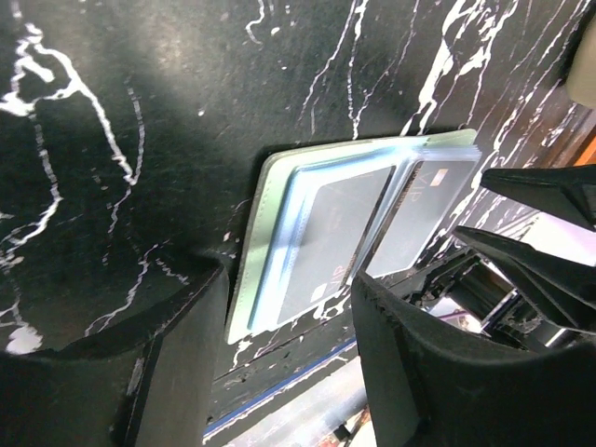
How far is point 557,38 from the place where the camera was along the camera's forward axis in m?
0.221

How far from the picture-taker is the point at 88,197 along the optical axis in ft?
0.305

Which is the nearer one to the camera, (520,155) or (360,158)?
(360,158)

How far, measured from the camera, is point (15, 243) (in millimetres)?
88

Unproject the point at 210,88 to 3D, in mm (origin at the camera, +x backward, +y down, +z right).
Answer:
(-96, -36, -21)

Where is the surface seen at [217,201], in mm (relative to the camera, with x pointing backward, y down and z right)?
(-123, -8, -25)

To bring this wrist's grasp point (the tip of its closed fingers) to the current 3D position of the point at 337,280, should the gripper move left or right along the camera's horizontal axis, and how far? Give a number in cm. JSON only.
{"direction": "right", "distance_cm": 2.8}

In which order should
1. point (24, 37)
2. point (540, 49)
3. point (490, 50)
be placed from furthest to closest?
point (540, 49) > point (490, 50) > point (24, 37)

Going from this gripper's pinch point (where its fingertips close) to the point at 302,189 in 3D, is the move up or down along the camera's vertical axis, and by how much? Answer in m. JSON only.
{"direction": "up", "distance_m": 0.032}

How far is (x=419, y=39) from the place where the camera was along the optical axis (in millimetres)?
138

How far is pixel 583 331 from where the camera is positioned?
0.611 feet

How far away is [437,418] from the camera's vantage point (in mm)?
62

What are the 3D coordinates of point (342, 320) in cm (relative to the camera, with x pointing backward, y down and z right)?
(-30.7, 8.0, 4.3)

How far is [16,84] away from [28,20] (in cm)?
1.2

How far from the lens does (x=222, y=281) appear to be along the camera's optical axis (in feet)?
0.455

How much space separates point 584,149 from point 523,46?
1.026ft

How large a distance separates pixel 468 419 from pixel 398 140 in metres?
0.135

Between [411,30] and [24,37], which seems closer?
[24,37]

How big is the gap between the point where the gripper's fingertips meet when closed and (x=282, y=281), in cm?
2.1

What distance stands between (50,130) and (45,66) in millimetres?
14

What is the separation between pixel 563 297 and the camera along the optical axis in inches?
7.44

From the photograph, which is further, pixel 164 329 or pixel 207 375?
pixel 207 375

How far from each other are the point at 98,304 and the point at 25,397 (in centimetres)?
8.2

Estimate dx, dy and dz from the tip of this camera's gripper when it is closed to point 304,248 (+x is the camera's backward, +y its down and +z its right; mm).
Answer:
(-13, -9, 8)

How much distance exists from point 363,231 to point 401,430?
0.119m

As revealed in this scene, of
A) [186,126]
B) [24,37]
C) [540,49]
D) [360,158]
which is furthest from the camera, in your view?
[540,49]

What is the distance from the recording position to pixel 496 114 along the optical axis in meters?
0.235
